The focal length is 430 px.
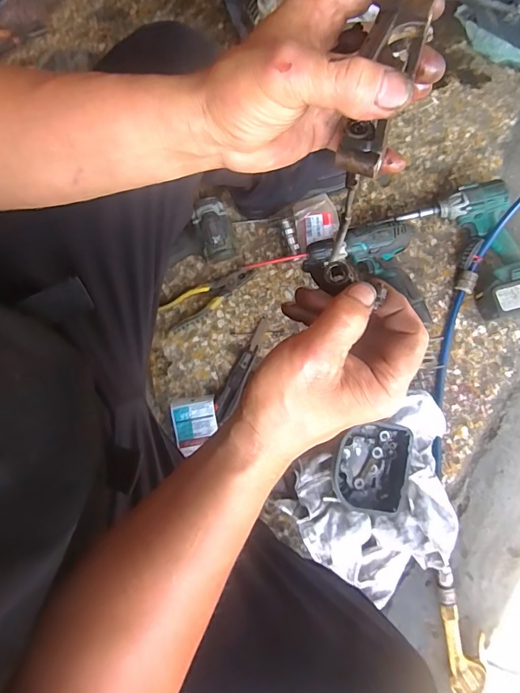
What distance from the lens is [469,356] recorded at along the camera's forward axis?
73.8 cm

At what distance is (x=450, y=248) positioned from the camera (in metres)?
0.751

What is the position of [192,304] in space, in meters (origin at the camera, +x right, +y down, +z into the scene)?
(-0.118, -0.096, 0.792)

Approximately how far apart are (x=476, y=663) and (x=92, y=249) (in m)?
0.771

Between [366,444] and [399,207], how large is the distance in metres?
0.429

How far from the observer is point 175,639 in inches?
10.80

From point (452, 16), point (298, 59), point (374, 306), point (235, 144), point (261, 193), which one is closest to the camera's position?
point (298, 59)

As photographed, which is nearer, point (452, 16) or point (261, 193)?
point (261, 193)

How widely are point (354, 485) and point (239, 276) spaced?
1.277ft

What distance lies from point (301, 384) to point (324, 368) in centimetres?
1.6

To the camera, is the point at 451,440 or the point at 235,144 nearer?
the point at 235,144

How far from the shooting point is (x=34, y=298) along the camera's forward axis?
35.7 centimetres

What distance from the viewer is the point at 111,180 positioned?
25.6 cm

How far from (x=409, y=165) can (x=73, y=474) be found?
2.516ft

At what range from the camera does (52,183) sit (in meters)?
0.257

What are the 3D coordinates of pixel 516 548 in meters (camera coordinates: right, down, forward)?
(0.413, 0.300, 0.727)

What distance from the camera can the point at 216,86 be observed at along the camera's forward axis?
193mm

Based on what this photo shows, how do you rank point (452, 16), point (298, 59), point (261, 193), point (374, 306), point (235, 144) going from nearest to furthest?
point (298, 59), point (235, 144), point (374, 306), point (261, 193), point (452, 16)

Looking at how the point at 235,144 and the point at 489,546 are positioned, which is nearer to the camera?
the point at 235,144

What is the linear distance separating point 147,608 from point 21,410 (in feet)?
0.450

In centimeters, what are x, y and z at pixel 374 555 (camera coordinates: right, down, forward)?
(17.9, 29.5, 70.9)

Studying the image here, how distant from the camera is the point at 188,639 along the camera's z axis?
282 mm

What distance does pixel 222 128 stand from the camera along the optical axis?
0.204 m
